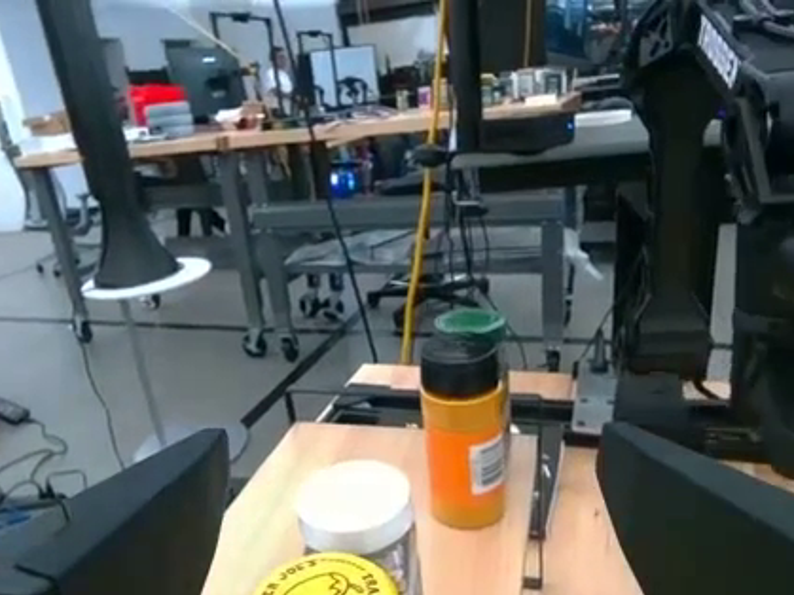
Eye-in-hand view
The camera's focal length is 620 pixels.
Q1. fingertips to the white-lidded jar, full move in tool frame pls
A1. That's 0.6in to the left, 3.2in down and 4.4in forward.

